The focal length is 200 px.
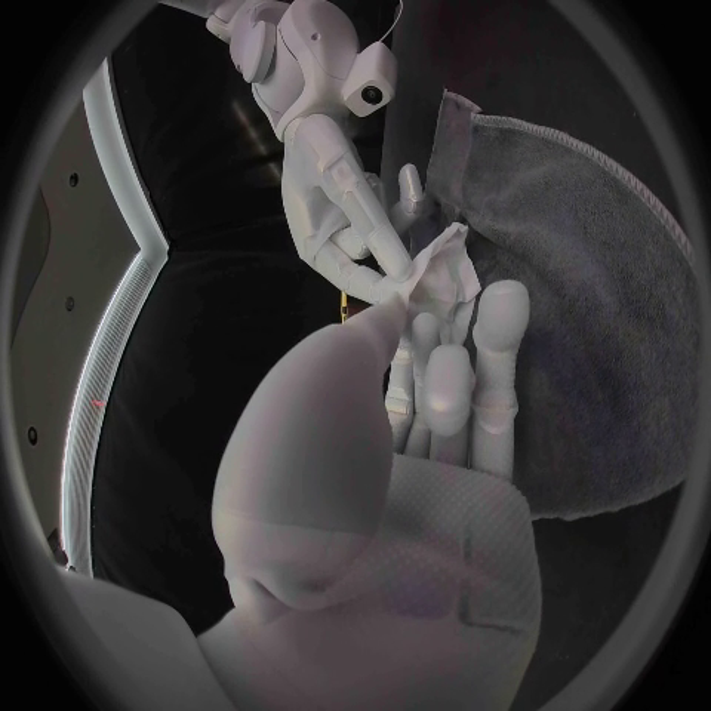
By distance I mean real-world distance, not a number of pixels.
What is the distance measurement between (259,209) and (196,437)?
1029 mm

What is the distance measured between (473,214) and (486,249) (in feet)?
0.089

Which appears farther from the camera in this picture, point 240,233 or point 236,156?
point 240,233

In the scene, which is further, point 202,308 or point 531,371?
point 202,308

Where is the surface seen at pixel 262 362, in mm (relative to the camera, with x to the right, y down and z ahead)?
(-399, 19, 788)

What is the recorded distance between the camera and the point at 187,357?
77.6cm

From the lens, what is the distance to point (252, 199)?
0.931m

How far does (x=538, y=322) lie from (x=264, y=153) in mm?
1186

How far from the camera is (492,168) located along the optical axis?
0.108 m

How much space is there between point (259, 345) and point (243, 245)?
0.595m

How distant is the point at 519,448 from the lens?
106 mm

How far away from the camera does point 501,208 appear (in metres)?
0.108

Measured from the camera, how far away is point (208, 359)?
781 mm

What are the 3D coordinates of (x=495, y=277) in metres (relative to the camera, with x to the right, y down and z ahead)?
(0.106, -0.049, 0.130)

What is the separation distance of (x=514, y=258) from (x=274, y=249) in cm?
113.5

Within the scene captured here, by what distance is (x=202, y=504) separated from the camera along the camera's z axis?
56.3 centimetres

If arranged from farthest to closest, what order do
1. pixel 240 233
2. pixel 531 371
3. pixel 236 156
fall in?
1. pixel 240 233
2. pixel 236 156
3. pixel 531 371

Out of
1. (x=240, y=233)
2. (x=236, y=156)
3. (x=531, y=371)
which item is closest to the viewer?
(x=531, y=371)

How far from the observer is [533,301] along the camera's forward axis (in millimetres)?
95

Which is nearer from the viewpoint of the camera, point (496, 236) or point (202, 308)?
point (496, 236)

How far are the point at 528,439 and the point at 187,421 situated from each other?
1.047 metres

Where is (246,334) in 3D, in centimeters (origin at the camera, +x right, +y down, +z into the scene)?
(-50.5, -8.2, 82.8)

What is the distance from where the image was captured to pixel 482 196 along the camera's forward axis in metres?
0.127
